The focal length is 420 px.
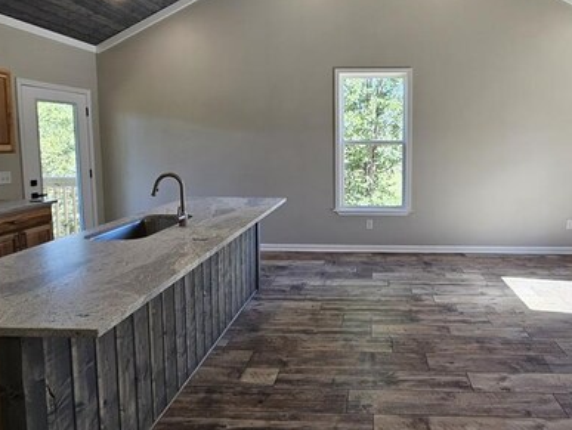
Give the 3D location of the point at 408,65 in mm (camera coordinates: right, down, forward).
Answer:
(1490, -1810, 4706)

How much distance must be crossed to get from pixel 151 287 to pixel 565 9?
5212mm

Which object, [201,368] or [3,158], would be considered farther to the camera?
[3,158]

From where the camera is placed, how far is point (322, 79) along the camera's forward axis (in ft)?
16.3

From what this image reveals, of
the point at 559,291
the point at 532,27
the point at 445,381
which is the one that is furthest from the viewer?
the point at 532,27

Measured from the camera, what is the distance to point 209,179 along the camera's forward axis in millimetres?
5526

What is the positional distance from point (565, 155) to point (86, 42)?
5966 mm

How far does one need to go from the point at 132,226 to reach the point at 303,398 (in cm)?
165

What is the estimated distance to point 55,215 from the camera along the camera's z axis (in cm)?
516

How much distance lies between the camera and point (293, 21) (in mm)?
4912

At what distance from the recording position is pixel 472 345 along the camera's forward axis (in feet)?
9.38

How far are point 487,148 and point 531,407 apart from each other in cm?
330

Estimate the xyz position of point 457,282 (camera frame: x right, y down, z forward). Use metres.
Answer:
(1.73, 0.68, 4.02)

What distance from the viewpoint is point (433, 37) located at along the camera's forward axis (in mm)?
4582

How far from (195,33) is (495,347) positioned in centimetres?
472

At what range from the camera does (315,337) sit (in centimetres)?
315

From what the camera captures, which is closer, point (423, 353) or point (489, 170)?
point (423, 353)

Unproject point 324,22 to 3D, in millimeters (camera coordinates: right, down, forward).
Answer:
(478, -2337, 4834)

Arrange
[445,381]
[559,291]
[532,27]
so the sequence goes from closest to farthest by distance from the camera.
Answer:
[445,381], [559,291], [532,27]

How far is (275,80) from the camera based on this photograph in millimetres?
5097

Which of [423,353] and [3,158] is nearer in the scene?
[423,353]

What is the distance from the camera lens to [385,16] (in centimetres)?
466

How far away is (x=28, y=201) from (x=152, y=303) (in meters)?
2.42
